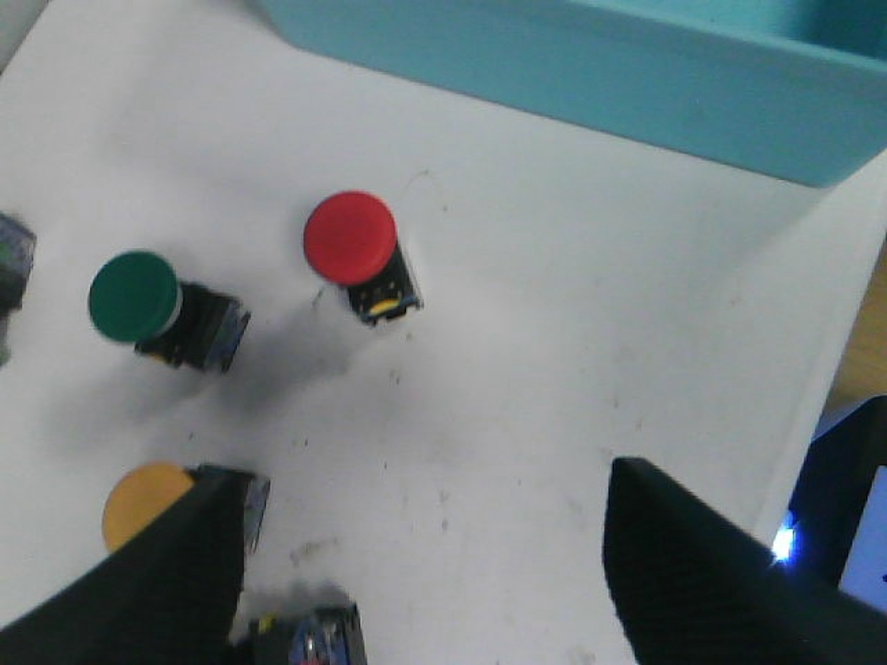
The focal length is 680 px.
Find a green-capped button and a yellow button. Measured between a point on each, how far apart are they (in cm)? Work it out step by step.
Green-capped button: pixel (133, 294), depth ≈ 28.0 cm
Yellow button: pixel (146, 503), depth ≈ 25.8 cm
Offset in the image plane ≈ 8.1 cm
Depth offset = 28.0 − 25.8 = 2.2 cm
Distance = √(offset in the image plane² + depth offset²) = √(8.1² + 2.2²) = 8.4 cm
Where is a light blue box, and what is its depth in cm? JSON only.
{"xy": [596, 76], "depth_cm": 29.0}
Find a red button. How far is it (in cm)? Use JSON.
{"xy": [349, 236], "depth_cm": 27.2}
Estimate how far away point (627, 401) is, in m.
0.311
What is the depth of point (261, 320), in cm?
34.6
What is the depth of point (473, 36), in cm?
29.6
